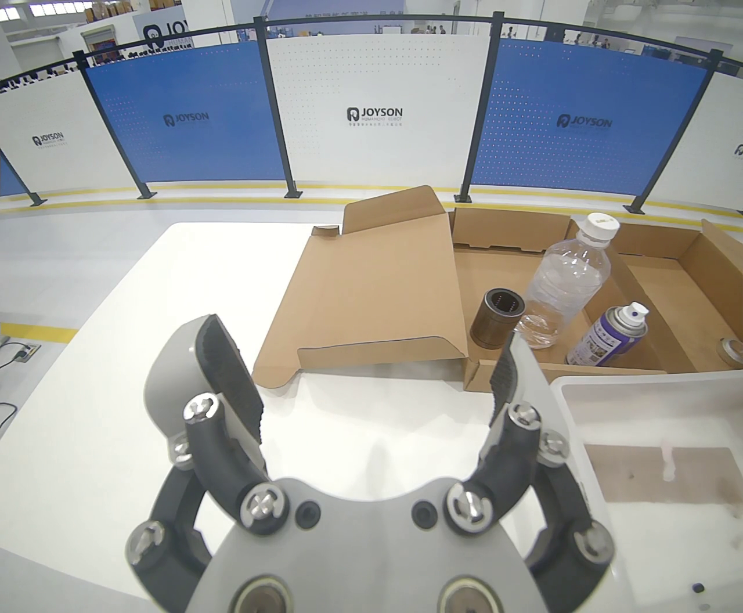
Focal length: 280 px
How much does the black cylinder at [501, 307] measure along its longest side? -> About 8.3 cm.
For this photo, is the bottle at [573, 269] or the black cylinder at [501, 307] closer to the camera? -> That's the bottle.
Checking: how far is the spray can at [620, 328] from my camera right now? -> Somewhere near 28.0 cm.
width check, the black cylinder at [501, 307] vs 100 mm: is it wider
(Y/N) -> N
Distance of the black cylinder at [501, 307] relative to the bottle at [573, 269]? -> That's roughly 9.3 cm.
